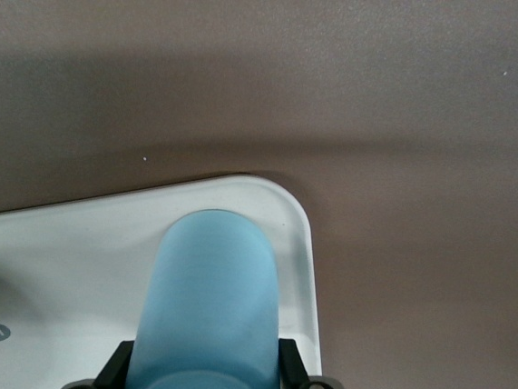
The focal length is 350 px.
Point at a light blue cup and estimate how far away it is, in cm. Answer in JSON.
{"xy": [202, 377], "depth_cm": 11.5}
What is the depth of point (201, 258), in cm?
15.1
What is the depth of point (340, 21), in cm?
14.4
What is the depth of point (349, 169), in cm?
17.2
